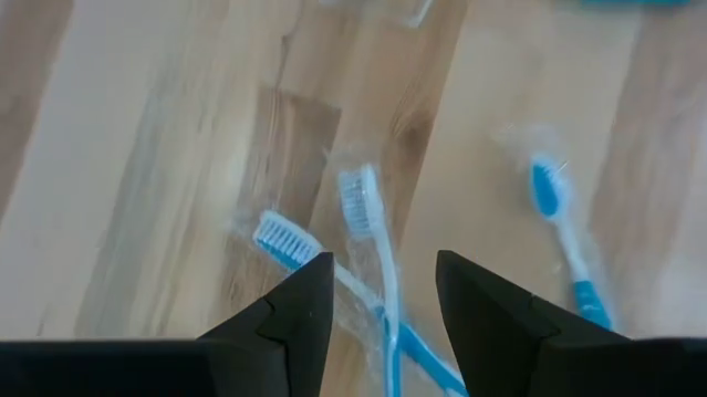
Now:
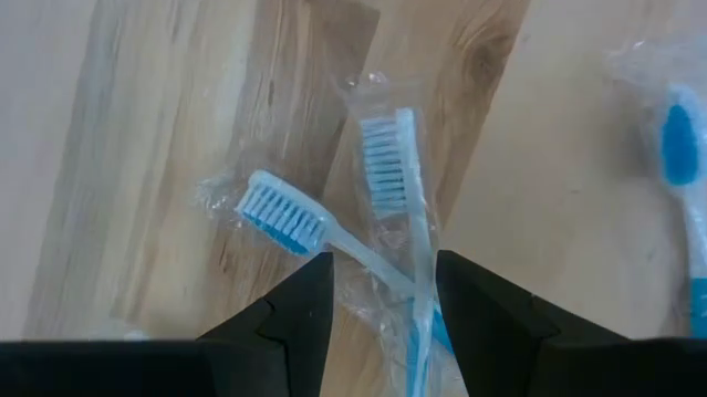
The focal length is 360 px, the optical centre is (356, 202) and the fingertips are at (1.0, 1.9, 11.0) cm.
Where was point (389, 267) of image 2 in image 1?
[360, 283]
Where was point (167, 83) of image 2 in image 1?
[192, 160]
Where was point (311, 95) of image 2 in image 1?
[296, 164]
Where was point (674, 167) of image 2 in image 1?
[544, 204]
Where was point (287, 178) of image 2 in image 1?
[286, 216]
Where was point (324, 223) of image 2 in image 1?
[315, 248]
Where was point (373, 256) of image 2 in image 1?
[348, 274]
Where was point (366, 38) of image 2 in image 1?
[333, 126]
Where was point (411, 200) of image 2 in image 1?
[377, 228]
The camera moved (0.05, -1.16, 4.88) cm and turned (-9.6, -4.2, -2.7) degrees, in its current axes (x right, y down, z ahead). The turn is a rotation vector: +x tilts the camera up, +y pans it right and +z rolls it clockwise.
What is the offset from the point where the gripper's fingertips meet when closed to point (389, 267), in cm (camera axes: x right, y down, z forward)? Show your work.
Same point in image 1: (360, 283)
Lens distortion: small
With the camera's turn undone = (360, 283) rotated by (9.6, 4.2, 2.7) degrees = (384, 222)
Shift in y = 222 − 267 = -45 px
Pixels from centre = 222 − 202 = 20 px
Depth = (focal length × move down − pixels from centre × move ahead) ÷ shift = (360 × (-1.16) − 20 × 4.88) ÷ (-45) = (-417.6 − 97.6) ÷ (-45) = -515.2 ÷ (-45) = 11.4 cm
Right of the camera = (x − centre x) × depth ÷ focal length = (389 − 356) × 11.4 ÷ 360 = 1.0 cm
Down from the camera = (y − centre y) × depth ÷ focal length = (267 − 202) × 11.4 ÷ 360 = 2.1 cm
Offset = (right, down, depth) − fingertips = (1.0, 2.1, 11.4) − (1.0, 1.9, 11.0) = (0.0, 0.2, 0.4) cm
Would closing now pinch that exact spot? yes
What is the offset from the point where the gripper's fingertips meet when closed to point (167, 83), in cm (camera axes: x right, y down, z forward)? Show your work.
Same point in image 1: (192, 160)
Lens distortion: small
With the camera's turn undone = (192, 160) rotated by (9.6, 4.2, 2.7) degrees = (221, 92)
Shift in x = 221 − 167 = 54 px
Pixels from centre = 221 − 356 = -135 px
Depth = (focal length × move right − pixels from centre × move ahead) ÷ shift = (360 × 0.05 − (-135) × 4.88) ÷ 54 = (18 − (-658.8)) ÷ 54 = 676.8 ÷ 54 = 12.5 cm
Right of the camera = (x − centre x) × depth ÷ focal length = (167 − 356) × 12.5 ÷ 360 = -6.6 cm
Down from the camera = (y − centre y) × depth ÷ focal length = (83 − 202) × 12.5 ÷ 360 = -4.1 cm
Offset = (right, down, depth) − fingertips = (-6.6, -4.1, 12.5) − (1.0, 1.9, 11.0) = (-7.6, -6.0, 1.5) cm
Would closing now pinch that exact spot? no
